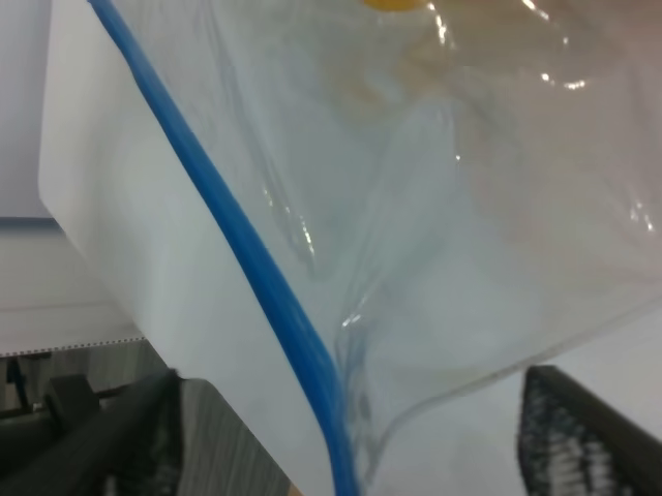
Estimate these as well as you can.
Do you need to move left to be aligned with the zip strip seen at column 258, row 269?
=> yes
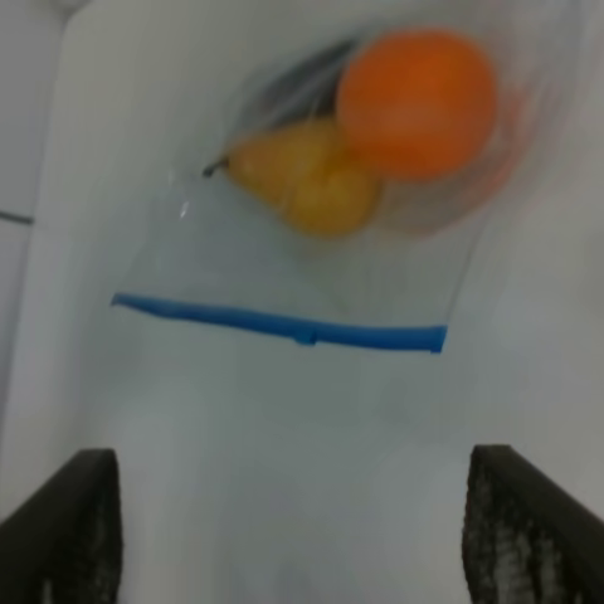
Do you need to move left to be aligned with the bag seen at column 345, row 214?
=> no
